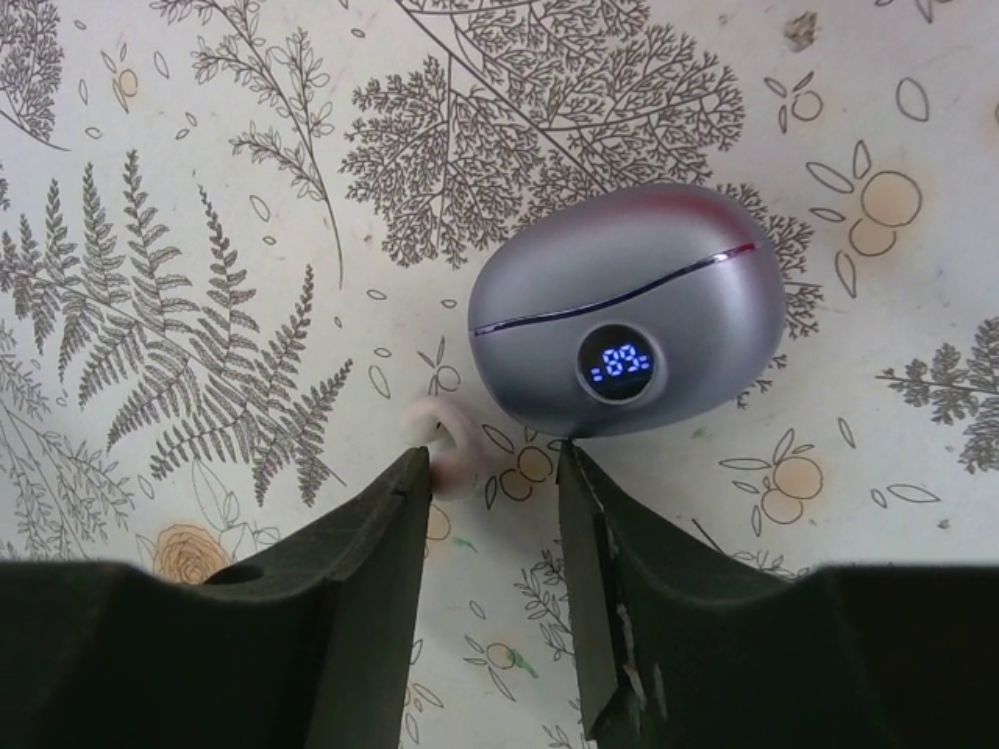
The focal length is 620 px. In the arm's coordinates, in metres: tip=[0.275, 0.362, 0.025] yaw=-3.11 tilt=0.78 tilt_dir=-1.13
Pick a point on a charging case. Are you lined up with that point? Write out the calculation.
Charging case: pixel (629, 312)
Going straight down, the gripper lands at: (508, 449)
Error right in the image: about 0.034 m
Error up in the image: about 0.038 m
Image right, in the arm's axes = (cos(yaw), sin(yaw)) = (cos(-3.11), sin(-3.11)) = (-1.000, -0.032)
Image up, in the arm's axes = (-sin(yaw), cos(yaw)) = (0.032, -1.000)
Move = error right * image right + error up * image up = 0.034 * (-1.000, -0.032) + 0.038 * (0.032, -1.000) = (-0.033, -0.039) m
Target = tip + move = (0.275, 0.362) + (-0.033, -0.039) = (0.242, 0.323) m
Length of the move = sqrt((-0.033)^2 + (-0.039)^2) = 0.051 m
Lined up (within 0.02 m)? 0.051 >= 0.02, so no
